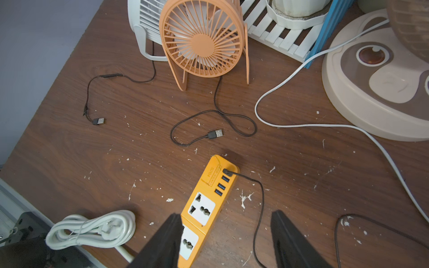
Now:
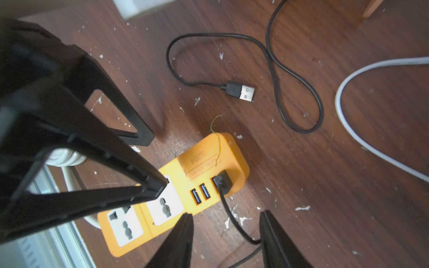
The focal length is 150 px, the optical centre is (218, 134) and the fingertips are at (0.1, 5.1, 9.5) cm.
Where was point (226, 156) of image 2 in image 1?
[224, 162]
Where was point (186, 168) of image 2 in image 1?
[207, 181]
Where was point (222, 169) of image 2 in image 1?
[224, 170]
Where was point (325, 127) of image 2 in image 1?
[259, 128]
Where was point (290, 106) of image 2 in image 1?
[241, 128]
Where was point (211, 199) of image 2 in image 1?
[227, 188]
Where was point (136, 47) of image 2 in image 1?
[150, 143]
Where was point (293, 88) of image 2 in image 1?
[238, 120]
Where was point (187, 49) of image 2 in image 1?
[180, 129]
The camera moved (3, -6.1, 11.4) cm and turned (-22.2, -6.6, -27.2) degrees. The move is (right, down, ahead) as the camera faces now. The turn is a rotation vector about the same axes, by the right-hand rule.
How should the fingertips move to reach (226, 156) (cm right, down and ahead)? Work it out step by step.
Match in image 1: (224, 162)
Lens distortion: small
Corrected for the turn = (224, 162) rotated by (22.2, 6.6, 27.2) degrees = (241, 109)
Shift in y = 109 − 156 = -47 px
Pixels from centre = 109 − 134 = -25 px
Depth = (focal length × move down − pixels from centre × move ahead) / shift = (150 × (-6.1) − (-25) × 11.4) / (-47) = (-915 − (-285)) / (-47) = -630 / (-47) = 13.4 cm
Right of the camera ≈ 0.7 cm
Down from the camera ≈ 1.8 cm
Offset = (right, down, depth) − fingertips = (0.7, 1.8, 13.4) − (0.1, 5.1, 9.5) = (0.6, -3.3, 3.9) cm
Between the fingers? no
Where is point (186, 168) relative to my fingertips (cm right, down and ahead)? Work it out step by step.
Match in image 1: (207, 181)
Lens distortion: small, but non-square pixels can throw off triangulation
Depth by eye ≈ 13.3 cm
Right of the camera ≈ -2.8 cm
Down from the camera ≈ 2.8 cm
Offset = (right, down, depth) − fingertips = (-2.8, 2.8, 13.3) − (0.1, 5.1, 9.5) = (-2.9, -2.3, 3.8) cm
Between the fingers? no
